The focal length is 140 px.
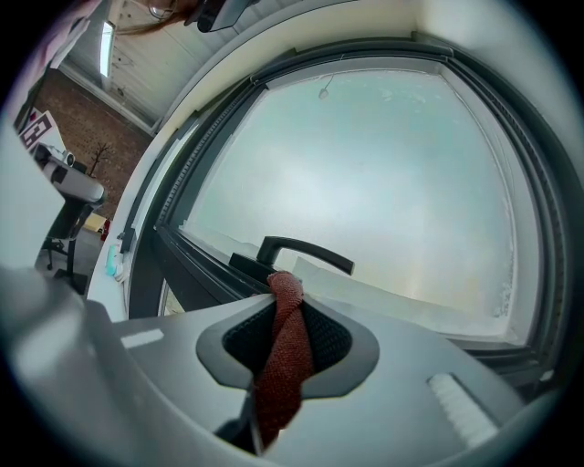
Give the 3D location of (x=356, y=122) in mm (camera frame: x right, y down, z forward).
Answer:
(136, -224, 233)

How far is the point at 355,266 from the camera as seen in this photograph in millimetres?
163

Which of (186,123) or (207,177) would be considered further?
(186,123)

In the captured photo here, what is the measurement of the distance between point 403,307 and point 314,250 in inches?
5.14

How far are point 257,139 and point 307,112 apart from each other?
0.161 m

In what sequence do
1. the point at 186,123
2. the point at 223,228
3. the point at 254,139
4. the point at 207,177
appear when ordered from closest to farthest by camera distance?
the point at 223,228
the point at 254,139
the point at 207,177
the point at 186,123

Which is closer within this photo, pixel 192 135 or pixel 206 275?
pixel 206 275

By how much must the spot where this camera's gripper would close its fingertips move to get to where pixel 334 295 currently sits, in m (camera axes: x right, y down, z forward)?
(0.061, 0.031, 0.056)

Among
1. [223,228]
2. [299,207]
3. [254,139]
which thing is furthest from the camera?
[254,139]

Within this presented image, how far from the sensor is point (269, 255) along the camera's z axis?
181 millimetres

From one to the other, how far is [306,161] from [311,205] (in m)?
0.099

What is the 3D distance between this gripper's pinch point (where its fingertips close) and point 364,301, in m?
0.108

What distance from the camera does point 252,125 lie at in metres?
0.420

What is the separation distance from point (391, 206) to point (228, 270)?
239 mm

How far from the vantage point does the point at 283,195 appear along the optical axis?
0.247 meters

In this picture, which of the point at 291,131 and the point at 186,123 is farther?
the point at 186,123

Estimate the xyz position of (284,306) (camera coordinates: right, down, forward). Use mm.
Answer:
(-5, 55, 91)

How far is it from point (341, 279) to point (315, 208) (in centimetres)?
11.1

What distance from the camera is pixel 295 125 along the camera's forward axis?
0.311 metres

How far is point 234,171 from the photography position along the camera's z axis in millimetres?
355

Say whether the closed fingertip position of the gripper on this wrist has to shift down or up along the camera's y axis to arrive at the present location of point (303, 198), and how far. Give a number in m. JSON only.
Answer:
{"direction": "up", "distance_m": 0.104}

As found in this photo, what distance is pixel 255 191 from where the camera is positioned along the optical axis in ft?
0.932

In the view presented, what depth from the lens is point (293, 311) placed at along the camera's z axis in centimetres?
9.0

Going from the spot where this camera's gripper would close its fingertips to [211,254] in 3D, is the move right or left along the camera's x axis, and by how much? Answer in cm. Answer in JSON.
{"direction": "left", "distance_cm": 13.6}

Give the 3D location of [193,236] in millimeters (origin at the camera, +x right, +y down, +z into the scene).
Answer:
(-276, 22, 342)

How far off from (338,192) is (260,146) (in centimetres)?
27.0

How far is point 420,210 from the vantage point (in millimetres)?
145
